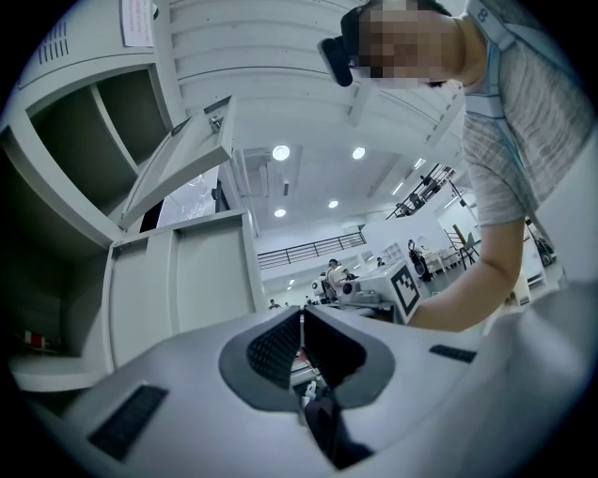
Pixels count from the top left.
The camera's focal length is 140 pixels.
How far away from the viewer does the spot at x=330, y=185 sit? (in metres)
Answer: 5.201 metres
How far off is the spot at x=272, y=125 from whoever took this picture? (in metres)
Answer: 1.157 metres
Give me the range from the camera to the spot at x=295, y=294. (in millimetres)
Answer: 6147 millimetres
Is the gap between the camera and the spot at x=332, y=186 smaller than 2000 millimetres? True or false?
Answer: false
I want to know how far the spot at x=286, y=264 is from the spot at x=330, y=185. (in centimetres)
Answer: 366.0 centimetres
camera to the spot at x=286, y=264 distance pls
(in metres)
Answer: 5.922 metres
